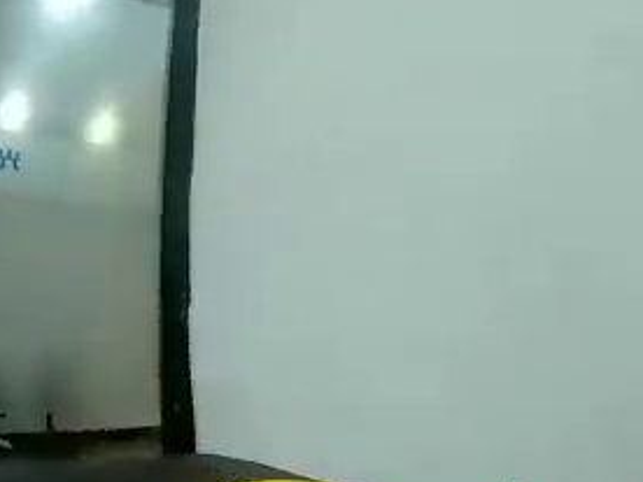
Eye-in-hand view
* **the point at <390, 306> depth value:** 0.571 metres
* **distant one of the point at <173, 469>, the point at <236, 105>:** the point at <236, 105>
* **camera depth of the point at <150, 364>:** 0.886 metres
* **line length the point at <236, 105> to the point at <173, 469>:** 0.634 metres
